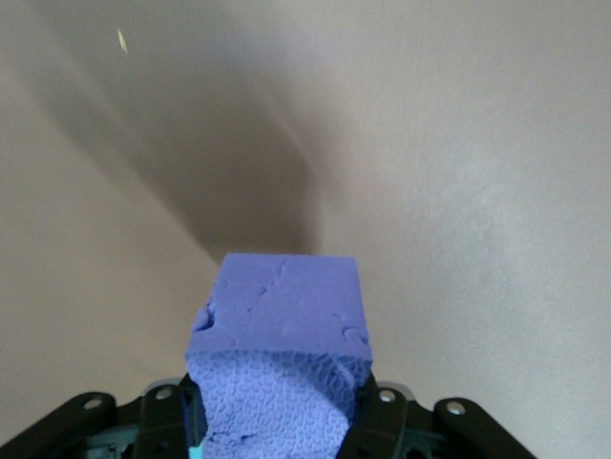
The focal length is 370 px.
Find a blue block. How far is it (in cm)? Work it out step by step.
Location: (279, 351)
Opposite edges: (186, 356), (371, 356)
Size in the image = 371 − 186 = 185 px
Actual size ≈ 5.9 cm
Distance from the camera = focal length × actual size ÷ size in the image = 370 × 5.9 ÷ 185 = 11.8 cm
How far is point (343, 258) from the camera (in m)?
0.166
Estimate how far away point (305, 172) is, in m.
0.202
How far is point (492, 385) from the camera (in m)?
0.264
